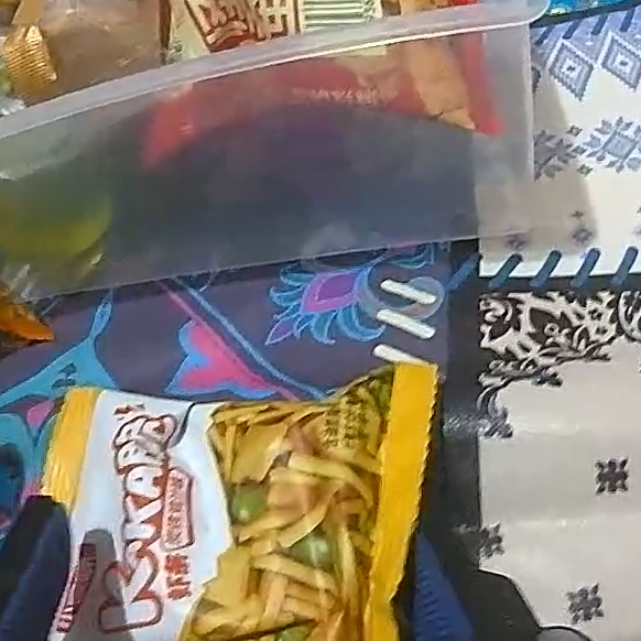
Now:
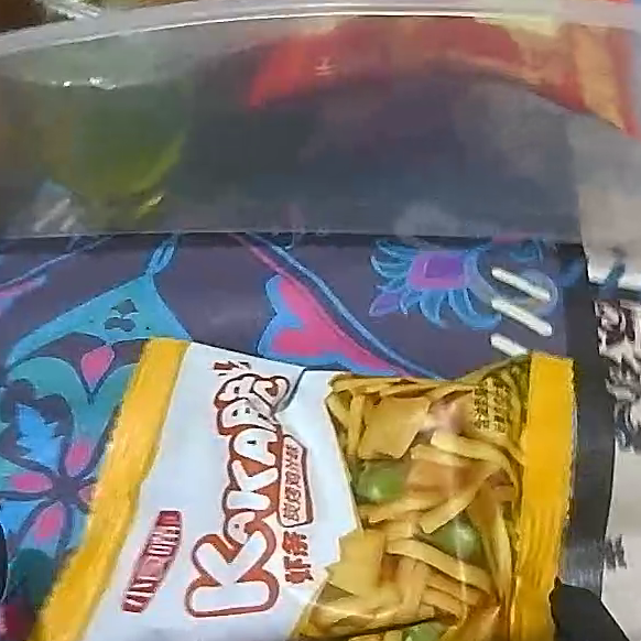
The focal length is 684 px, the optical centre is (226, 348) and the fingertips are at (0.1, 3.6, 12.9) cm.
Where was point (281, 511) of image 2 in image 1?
[164, 537]
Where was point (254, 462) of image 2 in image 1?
[141, 496]
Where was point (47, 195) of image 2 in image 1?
[10, 266]
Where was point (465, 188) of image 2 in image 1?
[363, 205]
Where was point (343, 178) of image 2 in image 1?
[252, 214]
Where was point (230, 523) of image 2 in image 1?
[127, 551]
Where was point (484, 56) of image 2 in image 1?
[324, 89]
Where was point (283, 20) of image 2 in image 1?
[137, 98]
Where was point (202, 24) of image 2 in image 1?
[69, 116]
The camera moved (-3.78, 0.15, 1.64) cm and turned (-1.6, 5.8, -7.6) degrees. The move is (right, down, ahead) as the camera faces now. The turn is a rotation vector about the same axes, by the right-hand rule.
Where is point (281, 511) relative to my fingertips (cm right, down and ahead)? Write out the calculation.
Match in image 1: (164, 537)
Lens distortion: small
With the camera's turn undone = (164, 537) rotated by (1.6, -5.8, 7.6) degrees = (71, 505)
Shift in x = 71 − 281 = -210 px
Pixels from centre = 71 − 226 = -155 px
Depth = (focal length × move right − pixels from centre × move ahead) ÷ shift = (684 × (-3.78) − (-155) × 1.64) ÷ (-210) = (-2585.52 − (-254.2)) ÷ (-210) = -2331.32 ÷ (-210) = 11.1 cm
Right of the camera = (x − centre x) × depth ÷ focal length = (281 − 226) × 11.1 ÷ 684 = 0.9 cm
Down from the camera = (y − centre y) × depth ÷ focal length = (511 − 348) × 11.1 ÷ 684 = 2.6 cm
From the fingertips = (right, down, depth) − fingertips = (0.9, 2.6, 11.1) − (0.1, 3.6, 12.9) = (0.8, -1.0, -1.8) cm
If I closed now, would that point be between the fingertips? maybe
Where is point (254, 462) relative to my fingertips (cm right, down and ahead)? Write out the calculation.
Match in image 1: (141, 496)
Lens distortion: small
With the camera's turn undone = (141, 496) rotated by (1.6, -5.8, 7.6) degrees = (52, 462)
Shift in x = 52 − 254 = -202 px
Pixels from centre = 52 − 226 = -174 px
Depth = (focal length × move right − pixels from centre × move ahead) ÷ shift = (684 × (-3.78) − (-174) × 1.64) ÷ (-202) = (-2585.52 − (-285.36)) ÷ (-202) = -2300.16 ÷ (-202) = 11.4 cm
Right of the camera = (x − centre x) × depth ÷ focal length = (254 − 226) × 11.4 ÷ 684 = 0.5 cm
Down from the camera = (y − centre y) × depth ÷ focal length = (462 − 348) × 11.4 ÷ 684 = 1.9 cm
From the fingertips = (right, down, depth) − fingertips = (0.5, 1.9, 11.4) − (0.1, 3.6, 12.9) = (0.4, -1.7, -1.5) cm
If I closed now, would that point be between the fingertips? no
